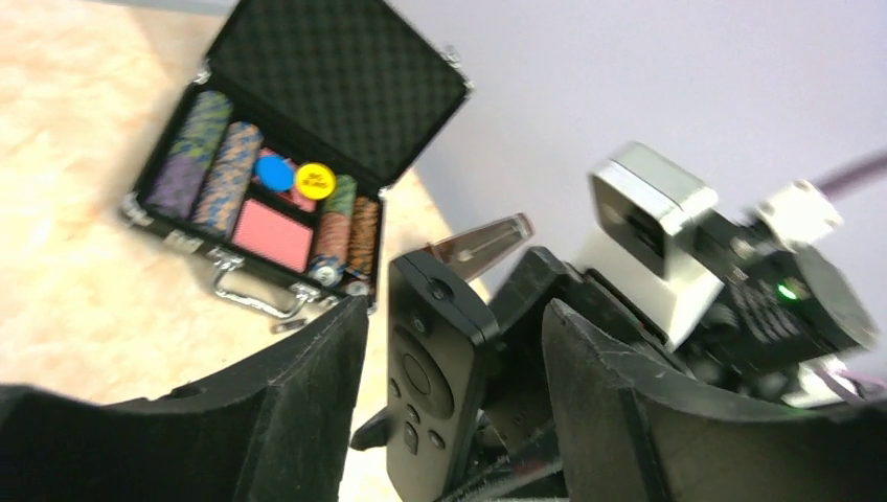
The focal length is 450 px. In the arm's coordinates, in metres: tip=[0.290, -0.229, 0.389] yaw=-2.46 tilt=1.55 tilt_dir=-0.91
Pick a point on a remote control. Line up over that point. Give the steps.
Remote control: pixel (441, 321)
Where the gripper would land: (120, 484)
Error right in the picture ~ -0.020 m (measured parallel to the ground, though from here the point appears right of the landing spot)
Error up in the picture ~ -0.020 m (measured parallel to the ground, though from here the point appears above the landing spot)
Picture right, in the arm's axes = (cos(yaw), sin(yaw)) = (cos(-2.46), sin(-2.46)) = (-0.777, -0.630)
Picture up, in the arm's axes = (-sin(yaw), cos(yaw)) = (0.630, -0.777)
Move = error right * picture right + error up * picture up = -0.020 * (-0.777, -0.630) + (-0.020) * (0.630, -0.777) = (0.003, 0.028) m
Target = tip + move = (0.290, -0.229) + (0.003, 0.028) = (0.293, -0.201) m
Distance to move = sqrt(0.003**2 + 0.028**2) = 0.028 m
Already lined up (within 0.02 m)? 0.028 >= 0.02, so no
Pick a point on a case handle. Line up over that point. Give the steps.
Case handle: pixel (229, 261)
Where the gripper would land: (120, 484)
Error right in the picture ~ 0.008 m
Error up in the picture ~ 0.208 m
Picture right, in the arm's axes = (cos(yaw), sin(yaw)) = (cos(-2.46), sin(-2.46)) = (-0.777, -0.630)
Picture up, in the arm's axes = (-sin(yaw), cos(yaw)) = (0.630, -0.777)
Move = error right * picture right + error up * picture up = 0.008 * (-0.777, -0.630) + 0.208 * (0.630, -0.777) = (0.125, -0.167) m
Target = tip + move = (0.290, -0.229) + (0.125, -0.167) = (0.415, -0.396) m
Distance to move = sqrt(0.125**2 + (-0.167)**2) = 0.209 m
Already lined up (within 0.02 m)? 0.209 >= 0.02, so no
